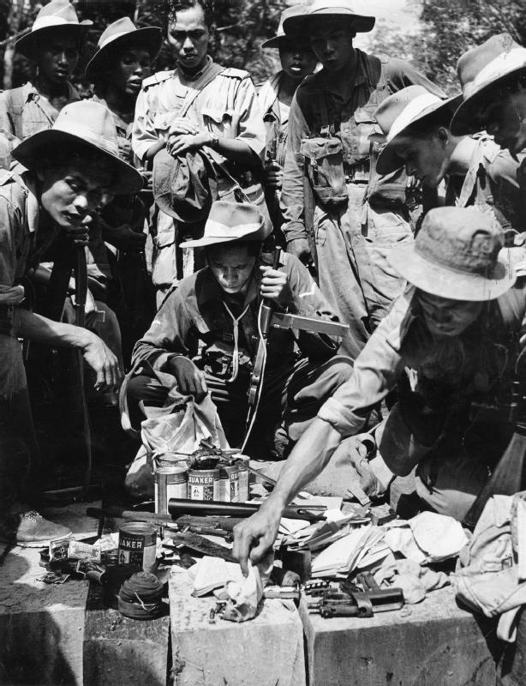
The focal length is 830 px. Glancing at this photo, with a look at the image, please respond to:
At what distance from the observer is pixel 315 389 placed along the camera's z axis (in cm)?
485

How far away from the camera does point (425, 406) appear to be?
391 cm

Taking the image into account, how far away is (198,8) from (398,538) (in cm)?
386

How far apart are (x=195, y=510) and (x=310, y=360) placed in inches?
56.1

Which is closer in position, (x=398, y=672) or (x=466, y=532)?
(x=398, y=672)

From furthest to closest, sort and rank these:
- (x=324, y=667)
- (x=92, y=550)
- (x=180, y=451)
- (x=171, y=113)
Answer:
(x=171, y=113) → (x=180, y=451) → (x=92, y=550) → (x=324, y=667)

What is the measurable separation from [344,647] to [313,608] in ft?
0.62

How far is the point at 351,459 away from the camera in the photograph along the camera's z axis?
4449 millimetres

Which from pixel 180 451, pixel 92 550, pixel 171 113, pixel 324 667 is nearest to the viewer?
pixel 324 667

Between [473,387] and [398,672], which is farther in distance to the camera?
[473,387]

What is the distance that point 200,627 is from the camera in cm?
301

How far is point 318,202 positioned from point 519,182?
1800 millimetres

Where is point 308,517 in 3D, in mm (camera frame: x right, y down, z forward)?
(213, 810, 3871)

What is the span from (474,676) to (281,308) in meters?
2.29

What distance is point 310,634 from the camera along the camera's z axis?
3045 mm

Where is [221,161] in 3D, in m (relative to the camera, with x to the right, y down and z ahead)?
(-0.27, -1.18, 5.44)

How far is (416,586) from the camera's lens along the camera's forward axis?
129 inches

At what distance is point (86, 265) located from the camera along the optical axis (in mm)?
4746

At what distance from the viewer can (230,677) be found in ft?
9.97

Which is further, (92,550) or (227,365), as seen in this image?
(227,365)

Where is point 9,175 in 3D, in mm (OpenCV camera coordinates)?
(-1285, -850, 4227)

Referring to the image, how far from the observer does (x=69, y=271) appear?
15.6 feet

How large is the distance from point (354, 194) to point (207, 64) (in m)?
1.37
